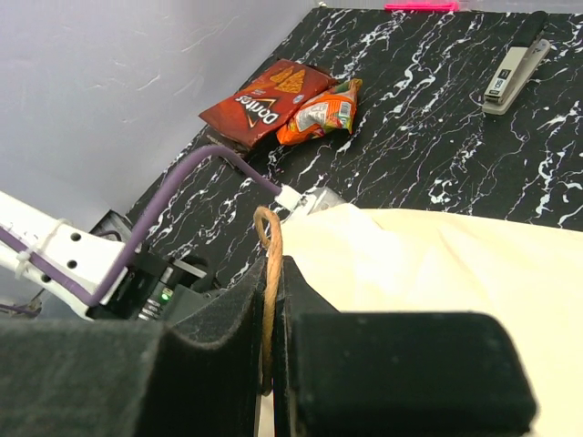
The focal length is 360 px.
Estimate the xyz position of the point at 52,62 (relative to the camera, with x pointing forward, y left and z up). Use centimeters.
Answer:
(63.0, 42.7, 28.4)

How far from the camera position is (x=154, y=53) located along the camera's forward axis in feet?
2.408

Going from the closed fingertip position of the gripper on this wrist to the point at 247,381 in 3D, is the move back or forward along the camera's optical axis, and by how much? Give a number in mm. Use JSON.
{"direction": "back", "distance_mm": 95}

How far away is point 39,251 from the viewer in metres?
0.260

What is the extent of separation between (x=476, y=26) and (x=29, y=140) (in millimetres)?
834

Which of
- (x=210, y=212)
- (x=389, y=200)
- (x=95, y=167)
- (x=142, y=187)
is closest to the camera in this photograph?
(x=389, y=200)

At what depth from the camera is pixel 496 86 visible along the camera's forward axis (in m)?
0.494

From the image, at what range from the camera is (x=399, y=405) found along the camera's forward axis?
2.9 cm

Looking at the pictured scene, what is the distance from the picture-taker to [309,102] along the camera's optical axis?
646mm

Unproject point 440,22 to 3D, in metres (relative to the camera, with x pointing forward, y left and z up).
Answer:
(0.672, -0.281, 0.378)

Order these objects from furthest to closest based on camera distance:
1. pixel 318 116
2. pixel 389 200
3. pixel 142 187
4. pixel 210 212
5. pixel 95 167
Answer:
pixel 142 187
pixel 95 167
pixel 210 212
pixel 318 116
pixel 389 200

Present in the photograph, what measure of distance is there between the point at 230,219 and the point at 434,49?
0.477 meters

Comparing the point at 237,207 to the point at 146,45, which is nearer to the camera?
the point at 237,207

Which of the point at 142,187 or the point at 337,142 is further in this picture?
the point at 142,187

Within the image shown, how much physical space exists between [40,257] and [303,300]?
0.825 feet

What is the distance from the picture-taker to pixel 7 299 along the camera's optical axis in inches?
28.89

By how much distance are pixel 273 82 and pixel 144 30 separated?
274 mm

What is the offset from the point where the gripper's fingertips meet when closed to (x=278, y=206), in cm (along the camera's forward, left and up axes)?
(45.6, 1.5, 4.3)

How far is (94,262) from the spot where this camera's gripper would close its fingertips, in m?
0.188

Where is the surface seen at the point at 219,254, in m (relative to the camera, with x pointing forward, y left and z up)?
(0.606, 0.122, -0.055)

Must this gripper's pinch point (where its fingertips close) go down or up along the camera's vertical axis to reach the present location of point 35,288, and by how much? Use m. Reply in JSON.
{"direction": "down", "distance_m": 0.125}

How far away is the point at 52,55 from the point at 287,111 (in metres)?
0.426

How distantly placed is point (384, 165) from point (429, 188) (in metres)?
0.084

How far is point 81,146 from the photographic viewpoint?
2.345 ft

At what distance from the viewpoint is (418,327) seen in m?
0.034

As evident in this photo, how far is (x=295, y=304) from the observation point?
9.0 centimetres
